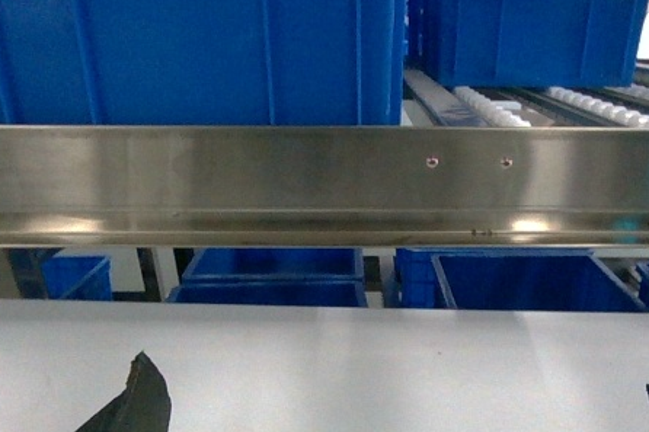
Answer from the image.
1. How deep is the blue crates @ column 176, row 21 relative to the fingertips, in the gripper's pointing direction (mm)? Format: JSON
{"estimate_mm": 382}
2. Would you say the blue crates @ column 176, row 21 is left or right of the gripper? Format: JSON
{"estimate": "left"}
